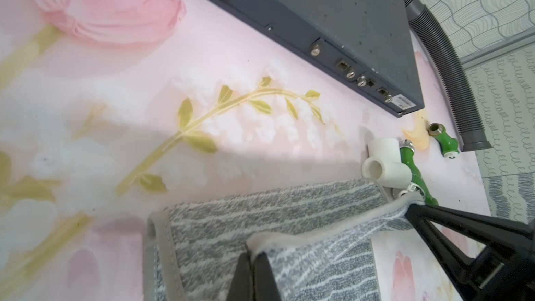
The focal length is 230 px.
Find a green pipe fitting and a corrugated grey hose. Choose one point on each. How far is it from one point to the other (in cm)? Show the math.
Green pipe fitting: pixel (437, 130), depth ≈ 46.5 cm
Corrugated grey hose: pixel (423, 23), depth ≈ 55.4 cm
Difference across the image ≈ 24.5 cm
Depth difference = 55.4 − 46.5 = 8.9 cm
Straight-line distance = √(difference across the image² + depth difference²) = √(24.5² + 8.9²) = 26.1 cm
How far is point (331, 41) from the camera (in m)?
0.28
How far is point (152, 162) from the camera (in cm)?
17.4
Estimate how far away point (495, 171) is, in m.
0.64
